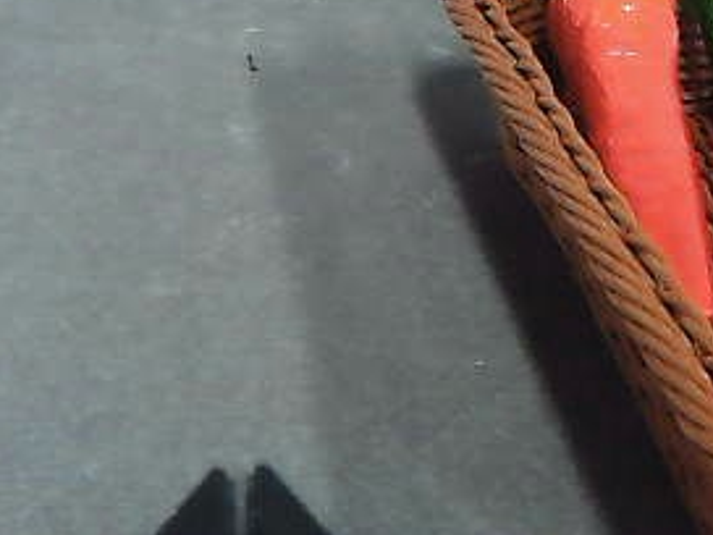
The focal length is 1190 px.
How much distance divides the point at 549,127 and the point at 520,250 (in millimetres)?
69

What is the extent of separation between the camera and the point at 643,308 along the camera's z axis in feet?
0.833

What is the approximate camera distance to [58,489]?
0.280 m

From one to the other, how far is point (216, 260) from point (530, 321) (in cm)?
9.4

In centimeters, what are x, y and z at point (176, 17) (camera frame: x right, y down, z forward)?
(-7.7, -10.8, 50.3)

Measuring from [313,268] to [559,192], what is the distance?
91 millimetres

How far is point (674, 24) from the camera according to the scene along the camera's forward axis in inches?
14.95

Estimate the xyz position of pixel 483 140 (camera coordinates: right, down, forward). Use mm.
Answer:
(46, -46, 433)

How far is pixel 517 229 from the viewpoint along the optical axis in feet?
1.265

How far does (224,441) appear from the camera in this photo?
0.298 metres

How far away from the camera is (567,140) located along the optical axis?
1.018 ft

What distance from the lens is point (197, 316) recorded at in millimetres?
338

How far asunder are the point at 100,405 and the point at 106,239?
0.075 m

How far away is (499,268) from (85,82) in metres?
0.183

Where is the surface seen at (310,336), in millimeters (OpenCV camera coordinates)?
(-13, 19, 334)

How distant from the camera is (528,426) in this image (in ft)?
1.025

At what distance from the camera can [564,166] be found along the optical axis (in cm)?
30.1

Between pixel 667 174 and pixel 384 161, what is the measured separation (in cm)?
10.8
